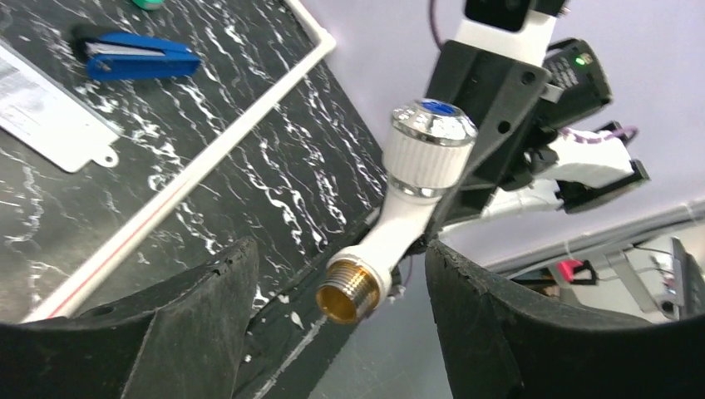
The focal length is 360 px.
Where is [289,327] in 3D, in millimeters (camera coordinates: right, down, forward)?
(-77, 171, 494)

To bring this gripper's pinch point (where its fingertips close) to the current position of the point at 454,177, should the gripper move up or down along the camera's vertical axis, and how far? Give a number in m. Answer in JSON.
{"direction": "up", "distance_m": 0.029}

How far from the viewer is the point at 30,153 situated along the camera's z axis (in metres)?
0.359

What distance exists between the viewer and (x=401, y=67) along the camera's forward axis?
80.8cm

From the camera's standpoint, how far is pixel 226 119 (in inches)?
22.08

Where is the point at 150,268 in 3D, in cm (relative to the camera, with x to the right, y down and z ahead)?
(-21.7, 7.2, 39.6)

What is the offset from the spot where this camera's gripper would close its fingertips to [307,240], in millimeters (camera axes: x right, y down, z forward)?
(-60, 43, 431)

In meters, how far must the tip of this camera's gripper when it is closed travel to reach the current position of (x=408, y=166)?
0.044

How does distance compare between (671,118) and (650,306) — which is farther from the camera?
(650,306)

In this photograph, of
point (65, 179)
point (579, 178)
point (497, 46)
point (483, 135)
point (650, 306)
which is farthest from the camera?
point (650, 306)

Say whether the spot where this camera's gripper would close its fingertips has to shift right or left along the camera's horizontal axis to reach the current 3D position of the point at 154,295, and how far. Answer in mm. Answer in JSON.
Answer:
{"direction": "left", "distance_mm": 44}

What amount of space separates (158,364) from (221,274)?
1.42 inches

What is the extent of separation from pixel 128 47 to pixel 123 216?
229 millimetres

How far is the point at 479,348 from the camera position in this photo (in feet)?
0.295

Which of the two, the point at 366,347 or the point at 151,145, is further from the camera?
the point at 366,347

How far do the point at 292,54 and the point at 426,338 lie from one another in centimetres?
64.3

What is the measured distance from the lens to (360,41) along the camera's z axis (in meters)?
0.830

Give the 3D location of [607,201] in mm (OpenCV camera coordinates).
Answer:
(373, -2, 507)

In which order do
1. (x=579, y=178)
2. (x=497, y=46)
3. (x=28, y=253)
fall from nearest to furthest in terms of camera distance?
(x=497, y=46) → (x=28, y=253) → (x=579, y=178)

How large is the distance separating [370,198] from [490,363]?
67.1cm

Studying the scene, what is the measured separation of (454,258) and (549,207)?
1.649ft

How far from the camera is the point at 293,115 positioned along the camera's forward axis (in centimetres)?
68.3

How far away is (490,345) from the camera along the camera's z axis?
0.275 ft

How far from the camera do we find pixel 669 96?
60.8 centimetres

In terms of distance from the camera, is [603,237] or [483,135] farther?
[603,237]

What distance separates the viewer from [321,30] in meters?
0.837

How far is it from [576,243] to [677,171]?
8.31 inches
